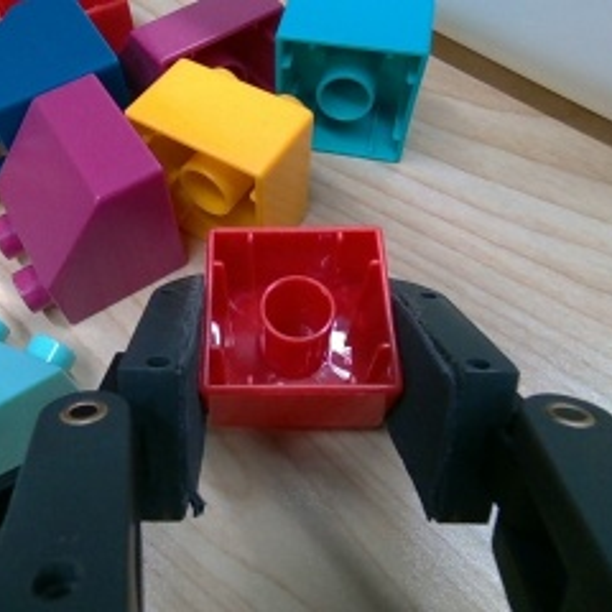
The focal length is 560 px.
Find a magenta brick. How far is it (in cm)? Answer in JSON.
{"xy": [90, 223], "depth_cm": 9.8}
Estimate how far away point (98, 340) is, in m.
0.118
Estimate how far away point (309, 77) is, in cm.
12.6
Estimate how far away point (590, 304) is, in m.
0.117
